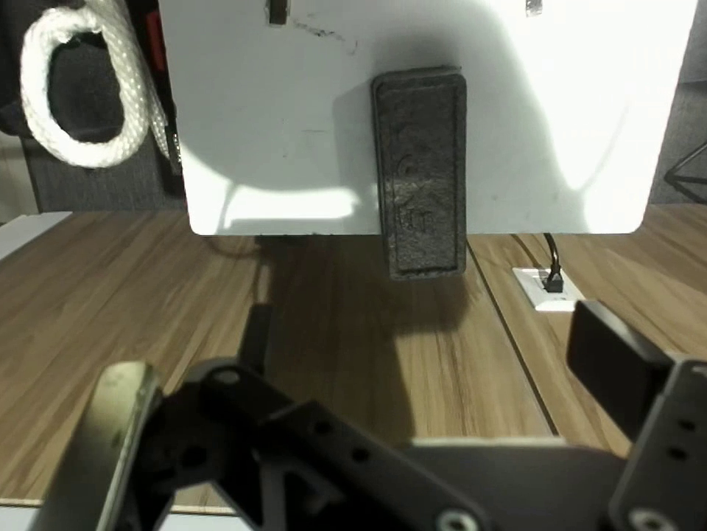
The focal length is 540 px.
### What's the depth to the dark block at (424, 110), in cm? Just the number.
30.8

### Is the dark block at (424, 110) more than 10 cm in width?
no

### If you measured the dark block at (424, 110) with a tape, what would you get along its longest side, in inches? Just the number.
5.1

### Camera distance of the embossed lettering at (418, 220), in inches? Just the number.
13.5

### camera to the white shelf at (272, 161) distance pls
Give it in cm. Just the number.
35.0

